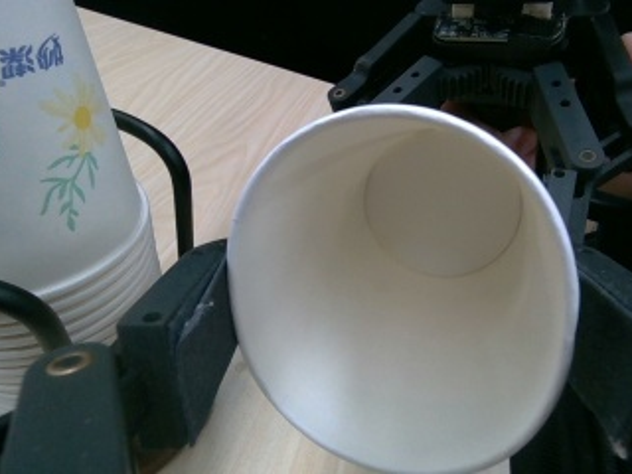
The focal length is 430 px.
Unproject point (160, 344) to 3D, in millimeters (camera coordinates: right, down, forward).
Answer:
(-24, 17, 68)

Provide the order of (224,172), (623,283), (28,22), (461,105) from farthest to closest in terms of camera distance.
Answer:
(224,172)
(461,105)
(28,22)
(623,283)

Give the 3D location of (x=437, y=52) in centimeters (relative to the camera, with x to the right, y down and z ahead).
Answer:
(4.9, -7.4, 16.9)

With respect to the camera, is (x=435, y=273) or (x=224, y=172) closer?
(x=435, y=273)

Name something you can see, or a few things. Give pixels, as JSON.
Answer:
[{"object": "black wire holder", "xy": [176, 166]}]

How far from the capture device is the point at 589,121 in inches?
5.66

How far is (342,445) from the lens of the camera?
3.39 inches

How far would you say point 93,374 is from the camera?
65 mm

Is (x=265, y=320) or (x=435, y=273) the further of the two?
(x=435, y=273)

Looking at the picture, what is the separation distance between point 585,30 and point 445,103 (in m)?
0.058

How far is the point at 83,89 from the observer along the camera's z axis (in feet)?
0.357

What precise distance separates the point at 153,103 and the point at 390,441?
16.34 inches

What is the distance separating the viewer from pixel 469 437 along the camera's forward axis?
80 millimetres

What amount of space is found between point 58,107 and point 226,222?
21.6 cm

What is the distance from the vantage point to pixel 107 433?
0.180 feet

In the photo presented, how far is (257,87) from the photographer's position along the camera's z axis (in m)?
0.486

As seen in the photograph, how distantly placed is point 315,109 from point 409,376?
1.356 feet

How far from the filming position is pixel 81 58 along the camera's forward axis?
4.21 inches
